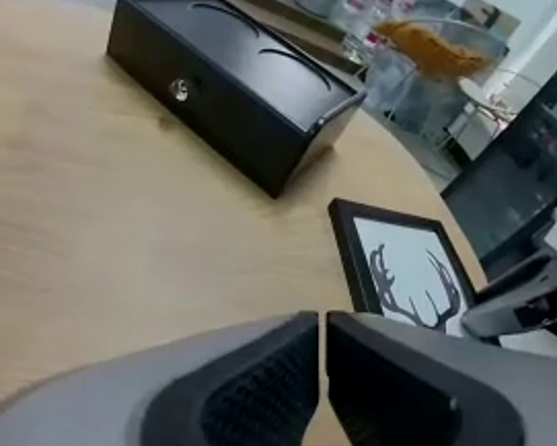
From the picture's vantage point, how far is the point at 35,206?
0.561ft

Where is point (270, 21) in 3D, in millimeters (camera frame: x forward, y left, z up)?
(1787, 83, 1333)

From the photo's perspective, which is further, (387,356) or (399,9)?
(399,9)

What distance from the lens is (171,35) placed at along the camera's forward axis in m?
0.230

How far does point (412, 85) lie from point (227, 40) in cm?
173.7

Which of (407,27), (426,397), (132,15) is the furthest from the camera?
(407,27)

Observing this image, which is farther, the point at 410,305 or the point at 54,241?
the point at 410,305

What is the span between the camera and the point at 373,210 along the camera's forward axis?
29.9cm

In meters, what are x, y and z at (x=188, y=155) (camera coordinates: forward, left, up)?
(0.253, 0.077, 0.055)

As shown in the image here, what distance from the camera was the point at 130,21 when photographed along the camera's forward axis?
243 mm

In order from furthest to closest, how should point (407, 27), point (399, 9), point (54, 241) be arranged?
point (399, 9)
point (407, 27)
point (54, 241)

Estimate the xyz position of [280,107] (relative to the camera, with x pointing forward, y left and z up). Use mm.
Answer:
(232, 0, 90)

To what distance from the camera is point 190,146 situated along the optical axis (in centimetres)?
26.0

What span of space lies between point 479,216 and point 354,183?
3.251 feet

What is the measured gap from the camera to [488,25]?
1.512 meters

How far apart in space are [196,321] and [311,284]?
0.088m

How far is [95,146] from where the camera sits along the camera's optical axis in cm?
21.6

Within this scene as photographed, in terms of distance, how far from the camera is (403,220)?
31.2 cm

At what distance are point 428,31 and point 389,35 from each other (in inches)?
8.88

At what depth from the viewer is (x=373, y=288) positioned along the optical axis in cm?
24.1

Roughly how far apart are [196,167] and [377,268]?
0.172m

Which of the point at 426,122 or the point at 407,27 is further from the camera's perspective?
the point at 426,122

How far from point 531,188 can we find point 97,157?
1.198 m
